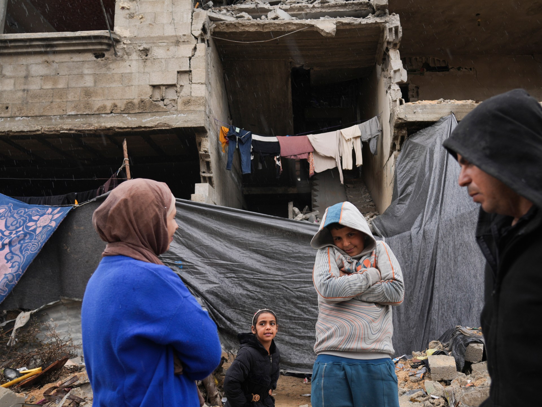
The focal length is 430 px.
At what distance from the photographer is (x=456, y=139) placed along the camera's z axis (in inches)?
43.6

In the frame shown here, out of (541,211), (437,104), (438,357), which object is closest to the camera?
(541,211)

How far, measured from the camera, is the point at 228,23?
8364 mm

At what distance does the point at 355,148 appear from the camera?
894 centimetres

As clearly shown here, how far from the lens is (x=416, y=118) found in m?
7.42

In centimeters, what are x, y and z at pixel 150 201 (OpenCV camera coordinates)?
(-47, -1, 173)

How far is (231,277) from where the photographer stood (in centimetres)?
564

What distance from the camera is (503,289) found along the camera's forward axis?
103 cm

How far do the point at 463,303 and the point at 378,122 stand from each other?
192 inches

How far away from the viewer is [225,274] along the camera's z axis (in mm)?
5645

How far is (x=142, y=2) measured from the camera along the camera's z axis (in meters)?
8.22

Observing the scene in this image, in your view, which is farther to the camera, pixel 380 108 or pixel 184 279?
pixel 380 108

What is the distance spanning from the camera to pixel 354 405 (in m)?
2.16

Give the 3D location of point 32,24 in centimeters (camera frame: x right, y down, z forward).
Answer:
(-576, -433, 1090)

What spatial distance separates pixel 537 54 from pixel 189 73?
9.89 metres

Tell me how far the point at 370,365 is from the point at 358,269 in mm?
509

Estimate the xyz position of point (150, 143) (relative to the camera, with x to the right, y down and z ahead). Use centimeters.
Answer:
(-242, -121, 892)

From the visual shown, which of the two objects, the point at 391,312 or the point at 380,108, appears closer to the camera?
the point at 391,312

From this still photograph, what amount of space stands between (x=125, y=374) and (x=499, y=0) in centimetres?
1144

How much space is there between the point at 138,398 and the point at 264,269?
4.14 m

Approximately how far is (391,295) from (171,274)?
3.99ft

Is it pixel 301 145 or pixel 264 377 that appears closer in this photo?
pixel 264 377

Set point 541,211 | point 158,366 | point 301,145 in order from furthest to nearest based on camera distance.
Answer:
point 301,145 → point 158,366 → point 541,211
